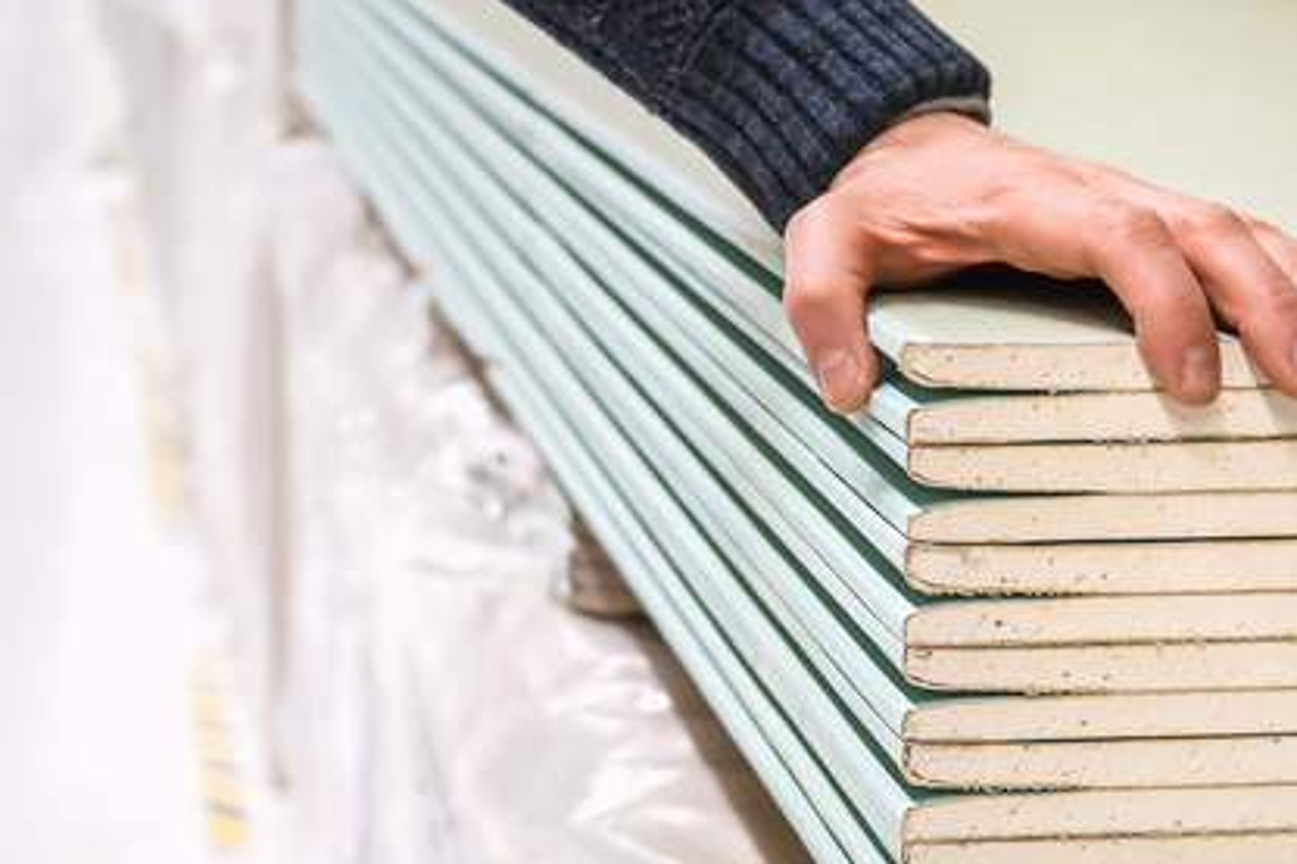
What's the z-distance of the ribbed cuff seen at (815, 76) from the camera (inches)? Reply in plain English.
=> Around 42.6 inches.
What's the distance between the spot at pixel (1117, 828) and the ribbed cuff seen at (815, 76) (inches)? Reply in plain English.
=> About 9.5 inches, straight-line.
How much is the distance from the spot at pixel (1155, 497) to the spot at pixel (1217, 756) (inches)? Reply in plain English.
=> I'd say 3.2 inches.
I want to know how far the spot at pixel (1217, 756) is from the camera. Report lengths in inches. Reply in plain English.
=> 40.4 inches from the camera.
